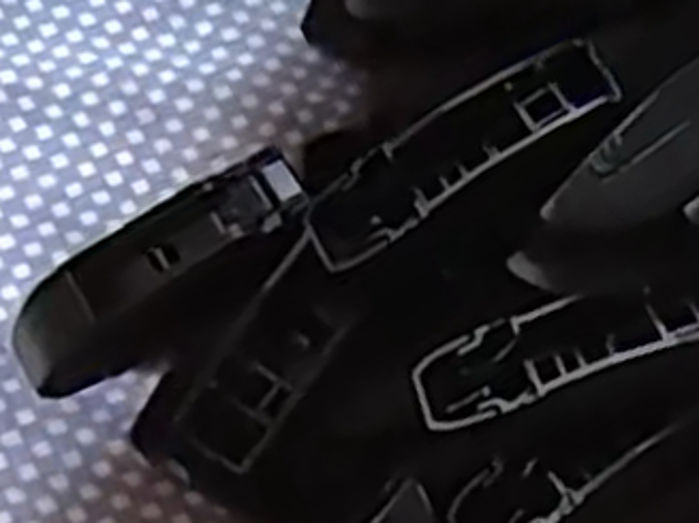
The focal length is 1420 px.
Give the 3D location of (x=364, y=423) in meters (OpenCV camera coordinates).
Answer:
(0.003, 0.028, 0.249)

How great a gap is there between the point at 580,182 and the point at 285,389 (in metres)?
0.060

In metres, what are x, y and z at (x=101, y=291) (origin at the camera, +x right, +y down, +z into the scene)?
(-0.041, 0.005, 0.252)

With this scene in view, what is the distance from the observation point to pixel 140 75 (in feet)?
0.961

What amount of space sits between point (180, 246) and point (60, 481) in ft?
0.170

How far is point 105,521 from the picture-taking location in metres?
0.271

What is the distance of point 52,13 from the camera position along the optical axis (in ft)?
0.991

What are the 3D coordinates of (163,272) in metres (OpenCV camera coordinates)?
(-0.031, 0.002, 0.252)

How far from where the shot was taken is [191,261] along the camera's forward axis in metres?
0.251

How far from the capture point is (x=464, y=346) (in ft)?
0.761

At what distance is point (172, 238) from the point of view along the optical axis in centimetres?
25.3

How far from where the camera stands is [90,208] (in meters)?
0.290

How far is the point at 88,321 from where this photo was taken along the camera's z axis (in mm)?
252

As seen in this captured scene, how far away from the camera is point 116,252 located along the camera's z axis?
0.253 meters
